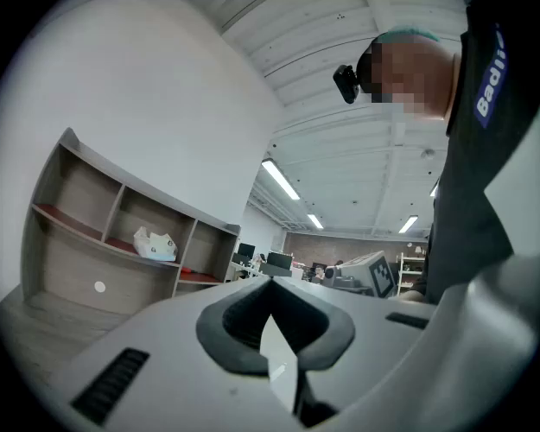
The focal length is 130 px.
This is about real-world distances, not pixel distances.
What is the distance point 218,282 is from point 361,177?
9.006ft

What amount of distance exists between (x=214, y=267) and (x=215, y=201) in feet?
1.30

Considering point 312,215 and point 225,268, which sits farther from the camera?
point 312,215

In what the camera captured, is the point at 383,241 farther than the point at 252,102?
Yes

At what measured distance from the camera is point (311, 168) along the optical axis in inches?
92.35

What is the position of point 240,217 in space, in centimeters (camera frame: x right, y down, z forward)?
(-20.8, 0.9, 91.0)

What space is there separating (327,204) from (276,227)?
7.571 ft

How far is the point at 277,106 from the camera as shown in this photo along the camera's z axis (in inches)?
48.85

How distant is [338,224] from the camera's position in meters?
4.27

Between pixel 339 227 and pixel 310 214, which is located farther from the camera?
pixel 339 227

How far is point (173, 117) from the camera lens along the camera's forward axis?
1.575ft

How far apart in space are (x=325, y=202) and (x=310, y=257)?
2.52m

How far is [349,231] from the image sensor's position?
4427mm

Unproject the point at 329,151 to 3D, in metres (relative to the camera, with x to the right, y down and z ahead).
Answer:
(0.953, -1.036, 1.861)

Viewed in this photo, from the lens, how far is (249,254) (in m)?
3.37

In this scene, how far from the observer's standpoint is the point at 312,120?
1468 mm

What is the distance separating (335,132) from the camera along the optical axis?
1519mm

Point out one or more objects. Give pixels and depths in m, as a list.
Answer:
- pack (155, 244): 0.377 m
